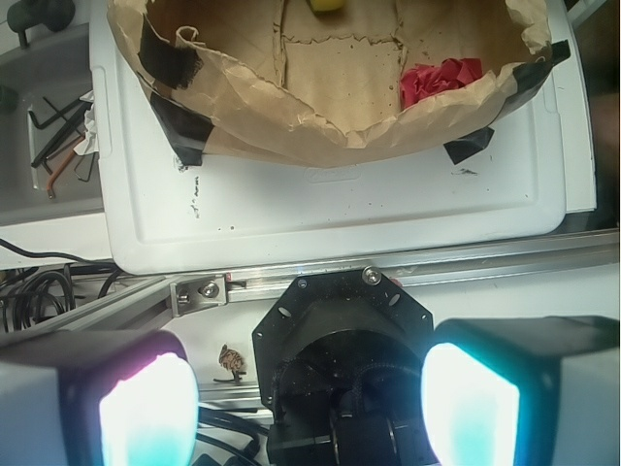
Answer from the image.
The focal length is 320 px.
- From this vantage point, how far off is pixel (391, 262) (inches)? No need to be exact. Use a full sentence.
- The estimated depth of pixel (391, 262) from the camera is 11 in.
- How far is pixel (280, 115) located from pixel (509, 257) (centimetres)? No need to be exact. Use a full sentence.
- Between pixel (280, 115) and pixel (509, 257), the distance is 23 cm.
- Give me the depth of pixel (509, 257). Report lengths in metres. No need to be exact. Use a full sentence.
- The z-distance from the camera to pixel (509, 257) is 0.26 m.
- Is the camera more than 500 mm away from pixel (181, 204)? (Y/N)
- N.
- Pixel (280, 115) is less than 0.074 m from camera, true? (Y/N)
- N.
